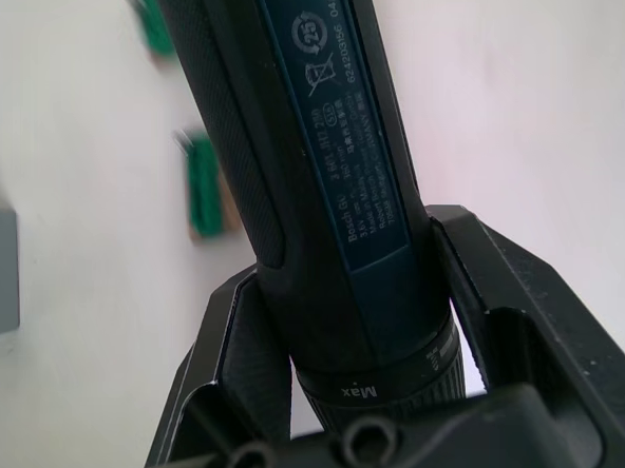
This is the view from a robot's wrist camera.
Prompt: Does the camera see pixel (x=221, y=232) from a shorter distance than pixel (x=308, y=371)? Yes or no?
Response: no

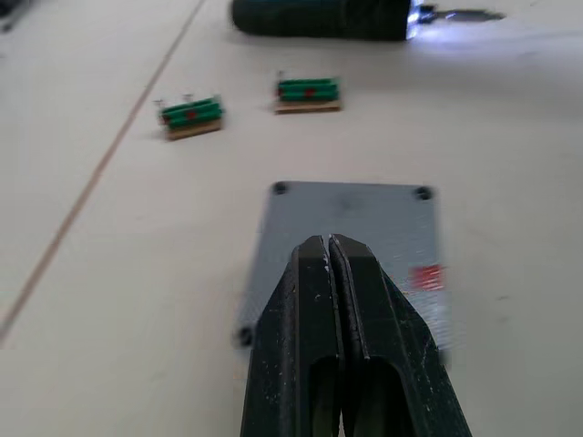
Prompt: Does the camera see pixel (x=45, y=279) from a shorter distance than the lid located at (x=351, y=250)? Yes or no?
Response: no

